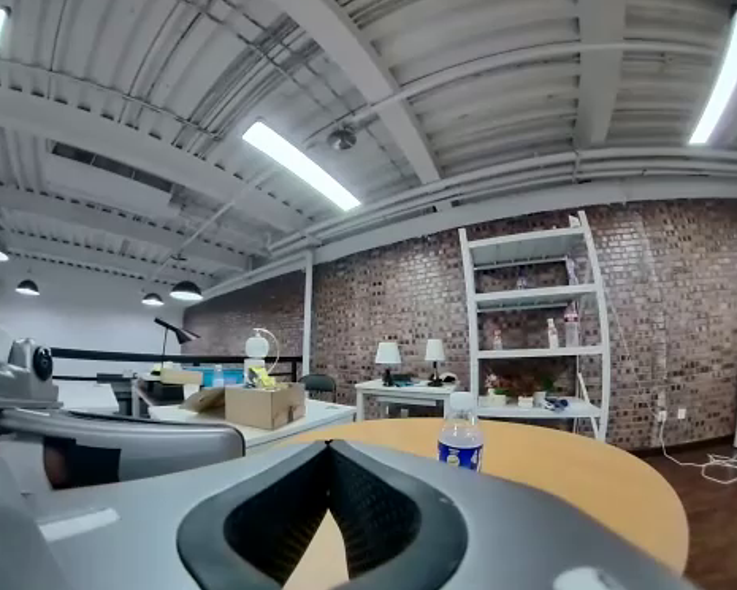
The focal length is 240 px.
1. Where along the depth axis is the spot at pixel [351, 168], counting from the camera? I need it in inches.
Roughly 97.0 inches from the viewpoint.
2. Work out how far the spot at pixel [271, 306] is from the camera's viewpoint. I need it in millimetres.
3826 millimetres or so.
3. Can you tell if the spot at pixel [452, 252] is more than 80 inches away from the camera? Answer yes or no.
Yes
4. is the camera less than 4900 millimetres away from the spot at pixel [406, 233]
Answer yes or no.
Yes
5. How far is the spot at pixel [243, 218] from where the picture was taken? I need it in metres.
I'd say 3.073 metres.
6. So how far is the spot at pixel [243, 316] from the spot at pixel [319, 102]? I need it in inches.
Somewhere around 150.8 inches.
